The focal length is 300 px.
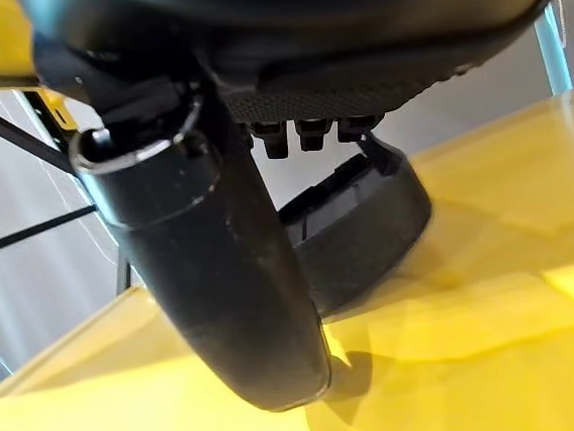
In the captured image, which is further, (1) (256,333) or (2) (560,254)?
(2) (560,254)

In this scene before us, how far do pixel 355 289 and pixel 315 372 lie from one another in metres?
0.07

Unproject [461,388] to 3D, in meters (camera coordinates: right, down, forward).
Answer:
(0.050, 0.049, 0.085)

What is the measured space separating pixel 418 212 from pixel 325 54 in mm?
123

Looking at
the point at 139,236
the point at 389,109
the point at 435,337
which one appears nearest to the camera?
the point at 139,236

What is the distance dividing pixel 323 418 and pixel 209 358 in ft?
0.18

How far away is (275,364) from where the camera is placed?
0.07 metres

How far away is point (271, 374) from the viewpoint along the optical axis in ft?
0.21

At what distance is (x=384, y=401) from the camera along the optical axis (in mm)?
92

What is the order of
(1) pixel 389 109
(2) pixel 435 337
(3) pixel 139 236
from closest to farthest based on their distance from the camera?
1. (3) pixel 139 236
2. (1) pixel 389 109
3. (2) pixel 435 337

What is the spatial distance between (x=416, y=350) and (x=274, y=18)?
4.11 inches

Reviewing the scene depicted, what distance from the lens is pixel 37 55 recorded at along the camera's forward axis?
48mm

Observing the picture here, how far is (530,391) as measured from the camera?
0.08 meters

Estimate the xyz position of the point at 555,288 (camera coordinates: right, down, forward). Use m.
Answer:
(0.089, 0.024, 0.101)

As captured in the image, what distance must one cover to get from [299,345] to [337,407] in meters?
0.05

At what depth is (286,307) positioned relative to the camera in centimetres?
6.1

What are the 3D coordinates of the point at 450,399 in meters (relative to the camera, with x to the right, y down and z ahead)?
(0.046, 0.052, 0.084)

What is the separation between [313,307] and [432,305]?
0.231ft

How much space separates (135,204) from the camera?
0.159 ft

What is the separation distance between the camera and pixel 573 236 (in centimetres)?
11.9

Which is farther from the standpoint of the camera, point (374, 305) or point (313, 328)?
point (374, 305)

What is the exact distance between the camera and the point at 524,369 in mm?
82

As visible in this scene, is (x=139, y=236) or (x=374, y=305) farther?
(x=374, y=305)
